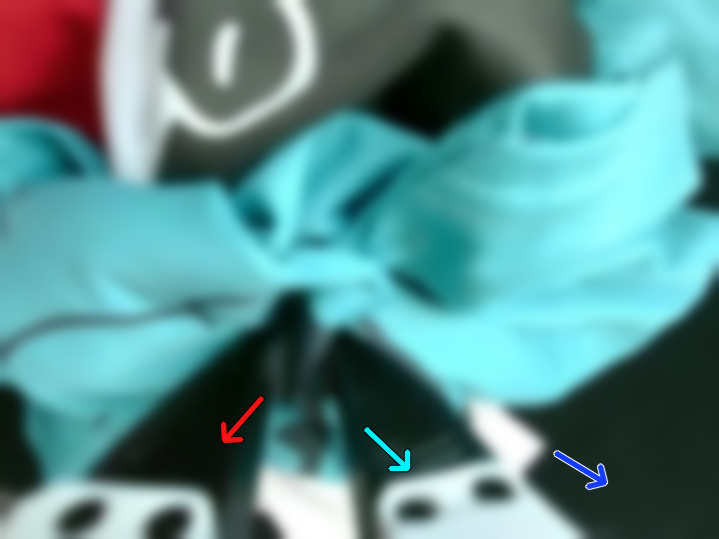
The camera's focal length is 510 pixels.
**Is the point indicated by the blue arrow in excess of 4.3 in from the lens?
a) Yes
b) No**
a

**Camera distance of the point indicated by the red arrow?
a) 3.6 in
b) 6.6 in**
a

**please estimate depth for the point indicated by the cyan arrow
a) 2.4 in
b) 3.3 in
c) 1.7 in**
b

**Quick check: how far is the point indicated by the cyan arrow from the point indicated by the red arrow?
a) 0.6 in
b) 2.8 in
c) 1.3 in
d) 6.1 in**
c

